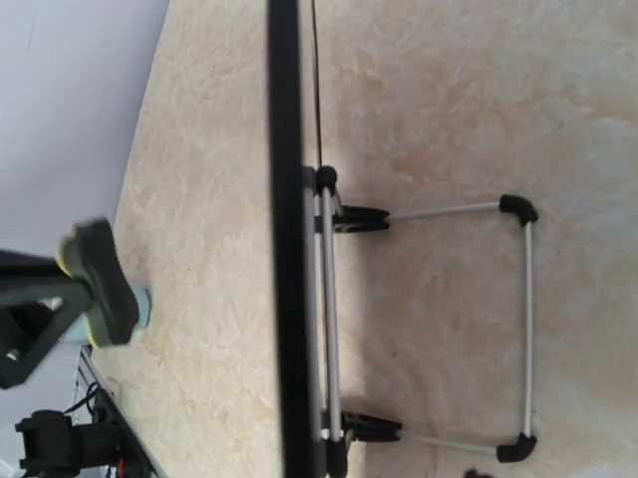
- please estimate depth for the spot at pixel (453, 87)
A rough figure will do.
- roughly 13 inches
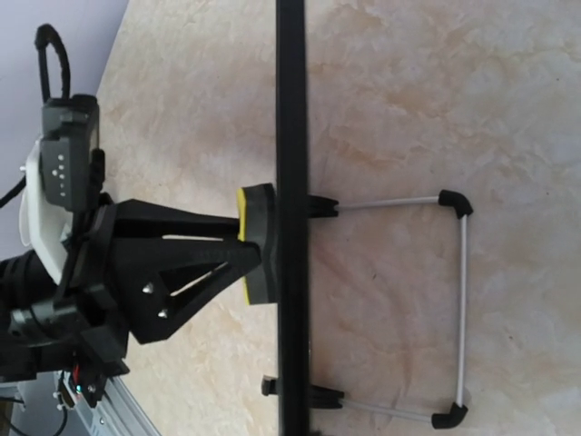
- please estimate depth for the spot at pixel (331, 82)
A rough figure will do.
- roughly 15 inches
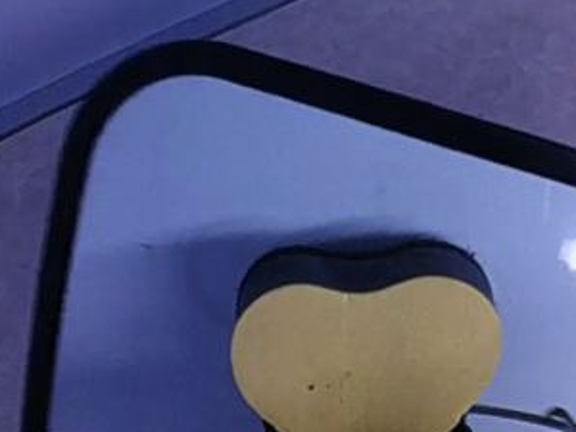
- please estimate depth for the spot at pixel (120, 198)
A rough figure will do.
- roughly 4 inches
